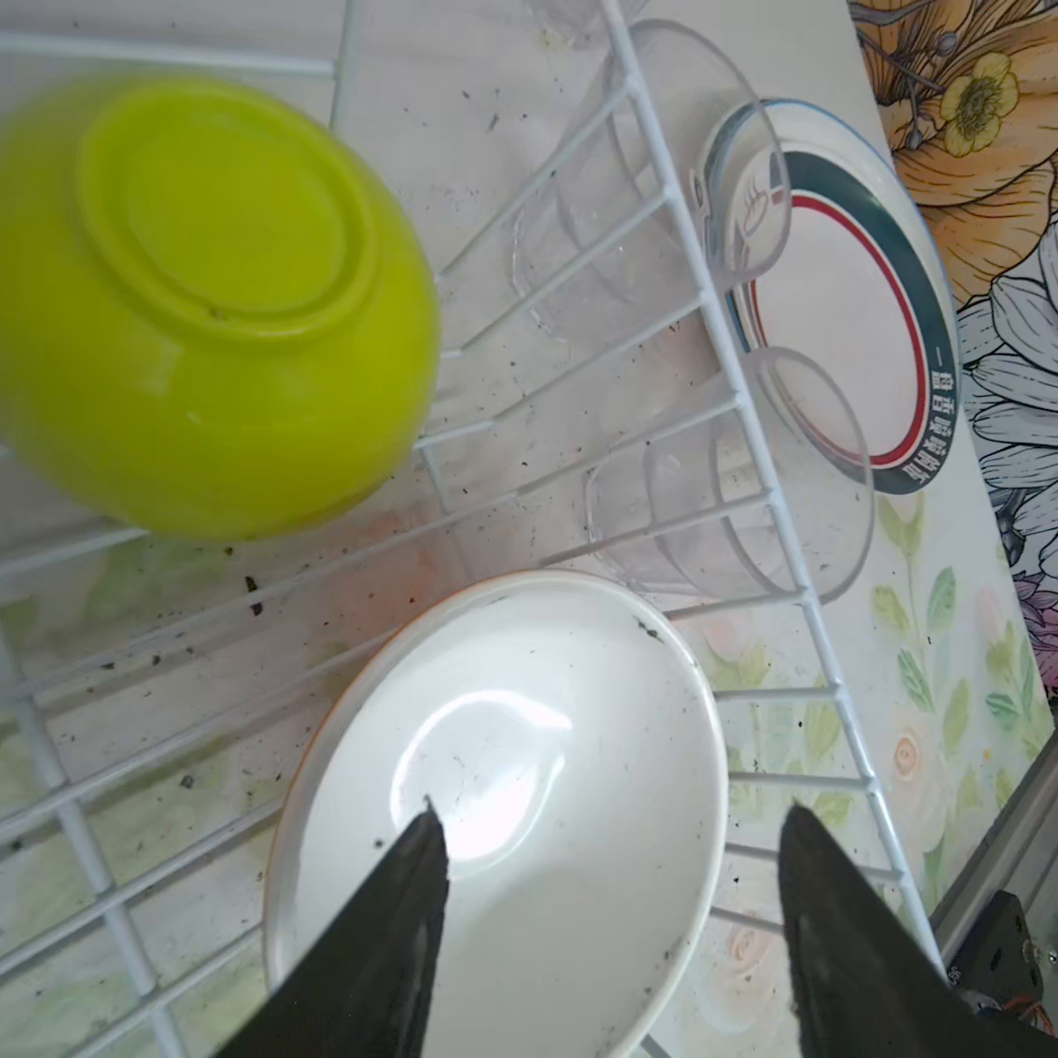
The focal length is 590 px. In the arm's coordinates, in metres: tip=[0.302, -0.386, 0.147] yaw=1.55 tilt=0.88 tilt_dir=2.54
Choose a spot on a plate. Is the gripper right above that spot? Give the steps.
Plate: at (533, 711)
Spot straight below the gripper: (423, 768)
Gap right in the picture ≈ 0.031 m
Gap up in the picture ≈ 0.014 m
Picture right, in the arm's axes = (cos(yaw), sin(yaw)) = (cos(1.55), sin(1.55)) = (0.021, 1.000)
Picture up, in the arm's axes = (-sin(yaw), cos(yaw)) = (-1.000, 0.021)
Move = gap right × picture right + gap up × picture up = 0.031 × (0.021, 1.000) + 0.014 × (-1.000, 0.021) = (-0.013, 0.031) m
Target = tip + move = (0.302, -0.386) + (-0.013, 0.031) = (0.289, -0.355) m
Length of the move = √((-0.013)² + 0.031²) = 0.034 m
Lined up (within 0.02 m)? 0.034 ≥ 0.02, so no
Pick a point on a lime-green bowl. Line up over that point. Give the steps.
Lime-green bowl: at (192, 295)
Spot straight below the gripper: (423, 768)
Gap right in the picture ≈ -0.067 m
Gap up in the picture ≈ 0.092 m
Picture right, in the arm's axes = (cos(yaw), sin(yaw)) = (cos(1.55), sin(1.55)) = (0.021, 1.000)
Picture up, in the arm's axes = (-sin(yaw), cos(yaw)) = (-1.000, 0.021)
Move = gap right × picture right + gap up × picture up = -0.067 × (0.021, 1.000) + 0.092 × (-1.000, 0.021) = (-0.093, -0.065) m
Target = tip + move = (0.302, -0.386) + (-0.093, -0.065) = (0.209, -0.451) m
Length of the move = √((-0.093)² + (-0.065)²) = 0.113 m
Lined up to begin with (within 0.02 m)? 0.113 ≥ 0.02, so no
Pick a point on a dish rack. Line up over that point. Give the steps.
Dish rack: at (33, 692)
Spot straight below the gripper: (423, 768)
Gap right in the picture ≈ -0.090 m
Gap up in the picture ≈ 0.020 m
Picture right, in the arm's axes = (cos(yaw), sin(yaw)) = (cos(1.55), sin(1.55)) = (0.021, 1.000)
Picture up, in the arm's axes = (-sin(yaw), cos(yaw)) = (-1.000, 0.021)
Move = gap right × picture right + gap up × picture up = -0.090 × (0.021, 1.000) + 0.020 × (-1.000, 0.021) = (-0.022, -0.090) m
Target = tip + move = (0.302, -0.386) + (-0.022, -0.090) = (0.280, -0.476) m
Length of the move = √((-0.022)² + (-0.090)²) = 0.093 m
Lined up to begin with (within 0.02 m)? 0.093 ≥ 0.02, so no
